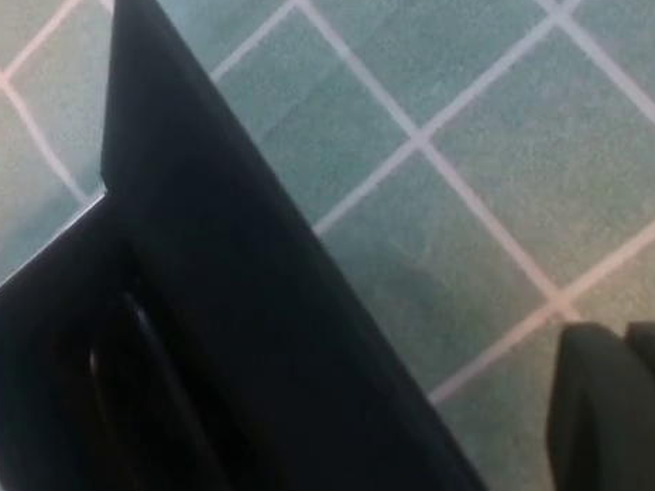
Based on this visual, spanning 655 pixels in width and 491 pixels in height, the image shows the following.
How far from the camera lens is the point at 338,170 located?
0.232m

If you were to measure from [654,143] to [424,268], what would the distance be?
62mm

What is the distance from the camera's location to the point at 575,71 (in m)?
0.212

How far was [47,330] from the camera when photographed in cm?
20.9

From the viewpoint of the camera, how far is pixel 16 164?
0.272 meters

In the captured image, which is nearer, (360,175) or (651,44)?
(651,44)

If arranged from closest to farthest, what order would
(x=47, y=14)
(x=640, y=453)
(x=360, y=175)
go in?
(x=640, y=453) → (x=360, y=175) → (x=47, y=14)

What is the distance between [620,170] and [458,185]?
0.038 metres

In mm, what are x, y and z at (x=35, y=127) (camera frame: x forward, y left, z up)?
(269, 93, 37)

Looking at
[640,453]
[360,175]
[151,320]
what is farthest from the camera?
[360,175]

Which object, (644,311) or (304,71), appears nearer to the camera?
(644,311)

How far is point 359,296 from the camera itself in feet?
0.747

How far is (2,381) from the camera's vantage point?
0.212 meters

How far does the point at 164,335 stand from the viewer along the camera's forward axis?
0.200 metres

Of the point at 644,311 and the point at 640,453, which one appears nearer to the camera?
the point at 640,453

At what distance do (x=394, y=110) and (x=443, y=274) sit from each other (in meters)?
0.045

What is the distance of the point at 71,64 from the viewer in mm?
266

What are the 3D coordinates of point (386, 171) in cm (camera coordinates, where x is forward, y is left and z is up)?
(22.7, -1.6, 2.0)

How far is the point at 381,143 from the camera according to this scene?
228 millimetres

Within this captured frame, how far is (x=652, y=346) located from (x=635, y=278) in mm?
102

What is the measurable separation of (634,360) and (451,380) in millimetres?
119

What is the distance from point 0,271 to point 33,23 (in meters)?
0.080

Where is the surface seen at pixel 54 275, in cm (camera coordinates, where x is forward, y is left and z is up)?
(20.9, 6.7, -0.7)
